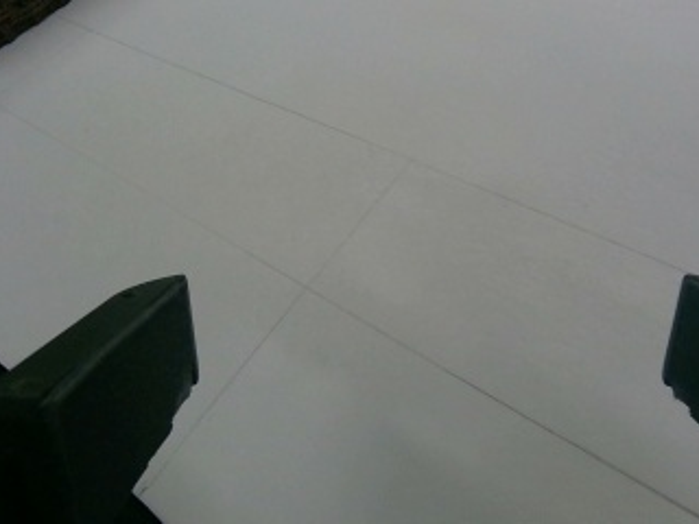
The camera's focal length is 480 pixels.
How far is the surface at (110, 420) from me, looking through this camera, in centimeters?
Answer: 6.7cm.
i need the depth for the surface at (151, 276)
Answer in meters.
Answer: 0.248m.
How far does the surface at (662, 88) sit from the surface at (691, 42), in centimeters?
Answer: 4.6cm.
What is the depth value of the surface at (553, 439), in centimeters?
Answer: 17.3cm.
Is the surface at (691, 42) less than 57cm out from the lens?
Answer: Yes.
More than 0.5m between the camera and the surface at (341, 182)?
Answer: No.
